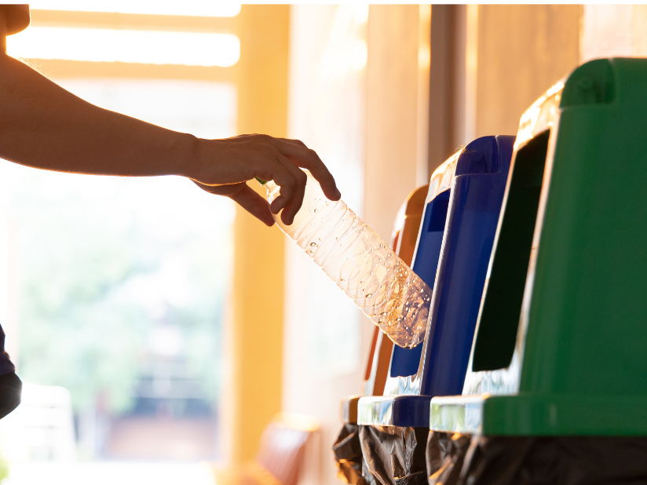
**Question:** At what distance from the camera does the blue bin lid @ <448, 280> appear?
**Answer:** 161cm

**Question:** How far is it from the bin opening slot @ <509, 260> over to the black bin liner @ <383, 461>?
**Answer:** 29cm

